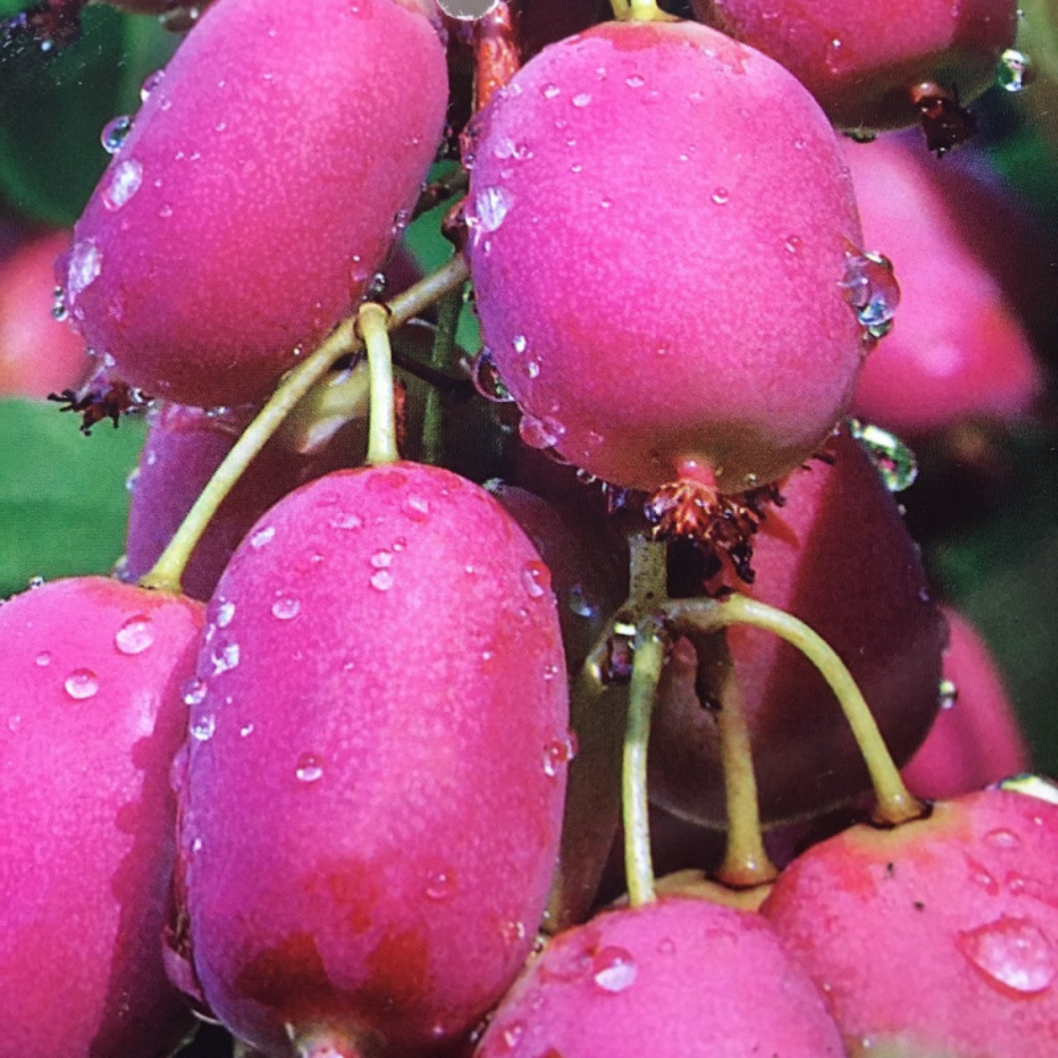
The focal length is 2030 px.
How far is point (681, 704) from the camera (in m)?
0.139
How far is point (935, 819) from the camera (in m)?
0.124
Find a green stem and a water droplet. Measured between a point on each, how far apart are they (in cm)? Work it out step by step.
Green stem: pixel (281, 410), depth ≈ 12.6 cm
Water droplet: pixel (870, 290), depth ≈ 11.7 cm
Gap across the image ≈ 3.6 cm
Depth gap = 12.6 - 11.7 = 0.9 cm
Straight-line distance = √(gap across the image² + depth gap²) = √(3.6² + 0.9²) = 3.7 cm
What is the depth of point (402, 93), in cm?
12.6
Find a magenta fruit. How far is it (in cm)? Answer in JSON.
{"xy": [664, 257], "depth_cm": 11.2}
